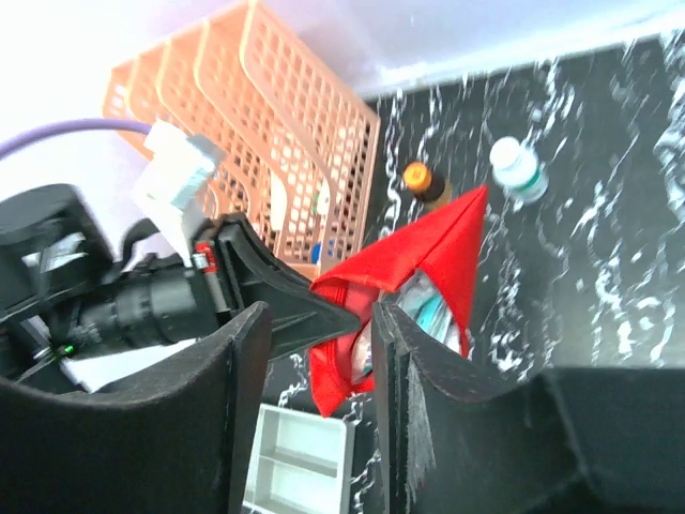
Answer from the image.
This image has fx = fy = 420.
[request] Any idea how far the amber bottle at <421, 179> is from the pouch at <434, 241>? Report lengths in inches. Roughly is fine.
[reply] 9 in.
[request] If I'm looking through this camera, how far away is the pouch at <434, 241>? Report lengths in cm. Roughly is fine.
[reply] 29 cm.
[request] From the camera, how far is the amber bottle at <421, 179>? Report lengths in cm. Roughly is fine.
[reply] 48 cm.
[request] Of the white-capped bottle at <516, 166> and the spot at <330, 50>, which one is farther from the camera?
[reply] The spot at <330, 50>.
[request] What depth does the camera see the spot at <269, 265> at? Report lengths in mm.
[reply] 301 mm.
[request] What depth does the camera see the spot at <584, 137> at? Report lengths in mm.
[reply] 484 mm.
